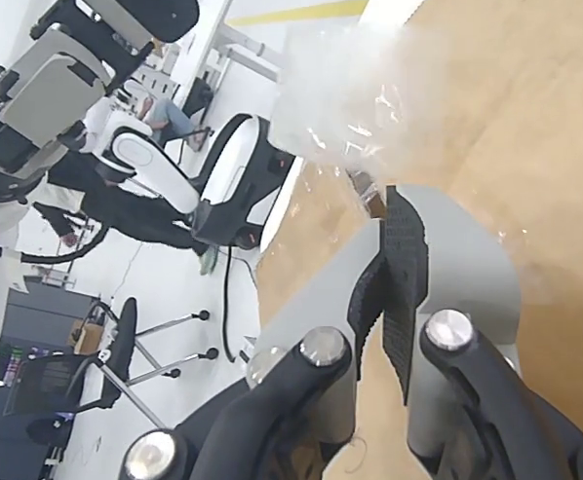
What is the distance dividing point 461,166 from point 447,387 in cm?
9.4

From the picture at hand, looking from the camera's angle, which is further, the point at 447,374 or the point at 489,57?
the point at 489,57

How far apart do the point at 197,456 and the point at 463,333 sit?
0.151ft

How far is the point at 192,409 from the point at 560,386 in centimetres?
252.9

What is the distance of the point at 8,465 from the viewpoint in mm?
4458

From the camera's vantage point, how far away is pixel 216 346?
8.046 feet

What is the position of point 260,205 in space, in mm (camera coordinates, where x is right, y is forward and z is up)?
(-157, 2387, 160)

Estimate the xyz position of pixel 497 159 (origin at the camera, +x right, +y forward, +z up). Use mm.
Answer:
(62, 135, 25)

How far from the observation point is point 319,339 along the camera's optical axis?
8.7 cm

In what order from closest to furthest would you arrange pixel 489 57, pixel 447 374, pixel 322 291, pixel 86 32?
pixel 447 374
pixel 322 291
pixel 489 57
pixel 86 32

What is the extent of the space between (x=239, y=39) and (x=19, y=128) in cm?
192.9

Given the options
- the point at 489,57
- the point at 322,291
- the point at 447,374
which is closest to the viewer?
the point at 447,374

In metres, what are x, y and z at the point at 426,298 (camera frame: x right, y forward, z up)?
(0.027, 0.094, -0.012)

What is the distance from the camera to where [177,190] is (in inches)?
88.10

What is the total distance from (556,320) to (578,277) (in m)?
0.012

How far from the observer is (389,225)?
11.8 centimetres

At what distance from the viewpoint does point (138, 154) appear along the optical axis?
2.144m

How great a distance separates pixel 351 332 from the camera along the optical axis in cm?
9.4

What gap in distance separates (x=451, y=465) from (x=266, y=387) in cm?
3.7

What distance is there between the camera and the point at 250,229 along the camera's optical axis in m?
2.332

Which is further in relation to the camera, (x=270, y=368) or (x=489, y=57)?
(x=489, y=57)

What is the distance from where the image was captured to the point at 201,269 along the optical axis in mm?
3053
